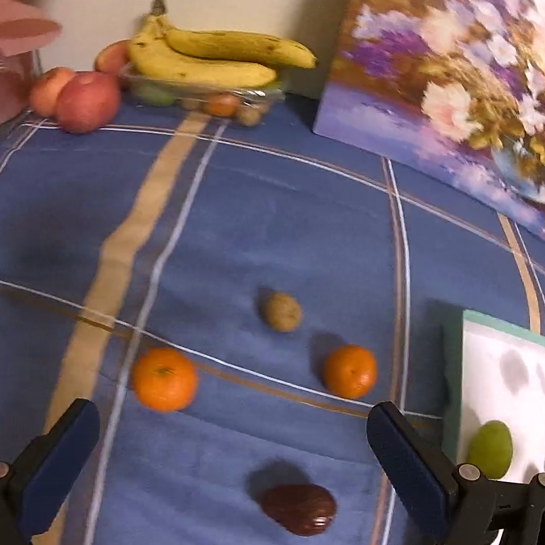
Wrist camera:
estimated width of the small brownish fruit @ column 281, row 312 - 2.8 cm.
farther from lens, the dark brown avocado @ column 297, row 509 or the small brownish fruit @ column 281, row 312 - The small brownish fruit.
